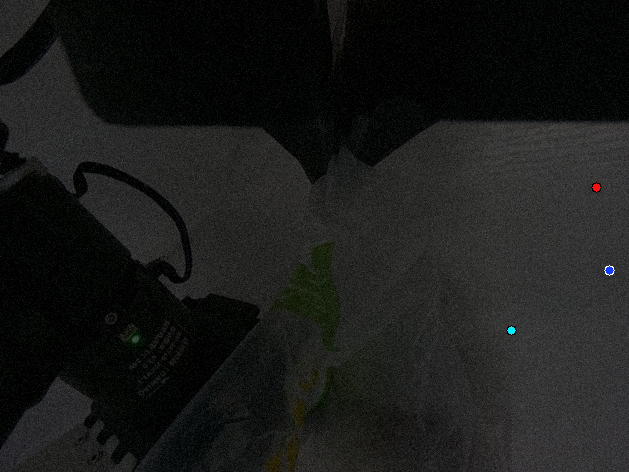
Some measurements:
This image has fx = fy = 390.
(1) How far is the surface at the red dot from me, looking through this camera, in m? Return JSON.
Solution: {"value_m": 0.219}
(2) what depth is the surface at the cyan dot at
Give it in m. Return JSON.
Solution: {"value_m": 0.266}
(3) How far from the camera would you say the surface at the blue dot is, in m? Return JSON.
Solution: {"value_m": 0.230}
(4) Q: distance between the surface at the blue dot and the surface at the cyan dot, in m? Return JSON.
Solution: {"value_m": 0.072}
